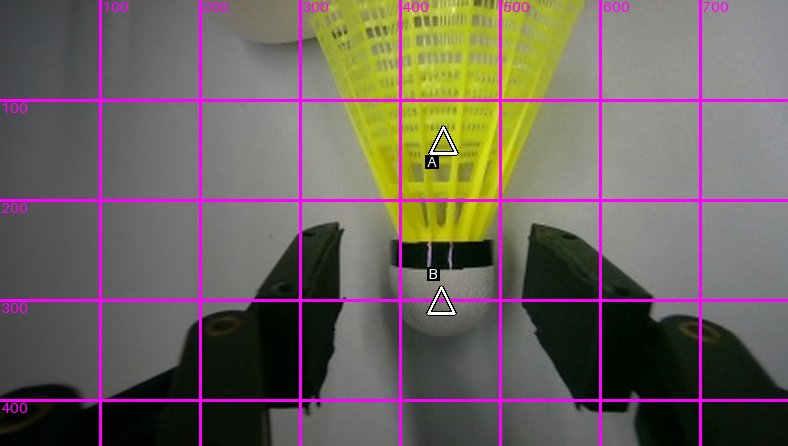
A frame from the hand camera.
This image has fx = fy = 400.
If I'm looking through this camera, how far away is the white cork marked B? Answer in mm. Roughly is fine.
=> 93mm.
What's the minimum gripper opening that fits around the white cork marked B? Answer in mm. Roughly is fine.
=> 23mm.
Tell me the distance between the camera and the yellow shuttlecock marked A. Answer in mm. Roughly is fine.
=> 89mm.
